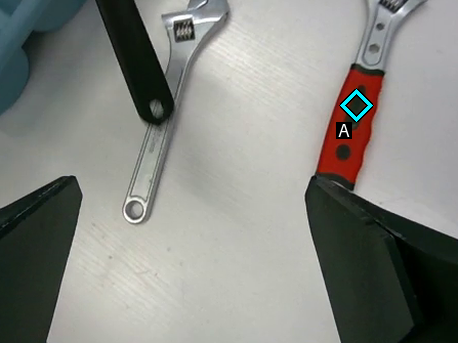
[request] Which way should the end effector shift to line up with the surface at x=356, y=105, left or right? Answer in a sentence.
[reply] Relative to my fingers, the surface at x=356, y=105 is on my right.
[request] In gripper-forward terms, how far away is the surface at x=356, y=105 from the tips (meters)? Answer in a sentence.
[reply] For the fingertips to be even with the surface at x=356, y=105, the arm must advance 0.158 meters.
